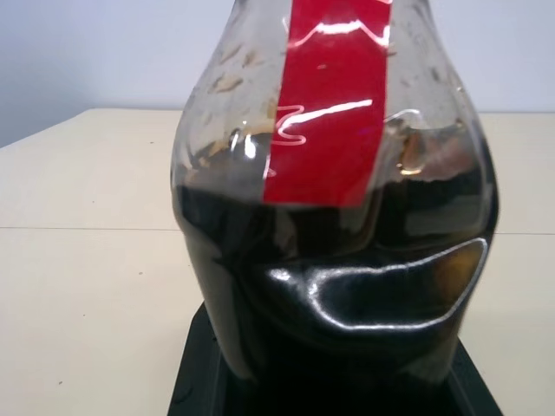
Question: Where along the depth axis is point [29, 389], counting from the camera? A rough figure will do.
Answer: about 13 centimetres

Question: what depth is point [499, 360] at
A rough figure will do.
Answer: about 14 centimetres

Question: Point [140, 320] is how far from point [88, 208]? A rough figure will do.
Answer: about 15 centimetres

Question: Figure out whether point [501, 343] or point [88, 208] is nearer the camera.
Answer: point [501, 343]

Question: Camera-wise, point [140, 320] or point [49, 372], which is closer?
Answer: point [49, 372]

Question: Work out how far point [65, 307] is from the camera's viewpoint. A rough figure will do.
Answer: about 17 centimetres

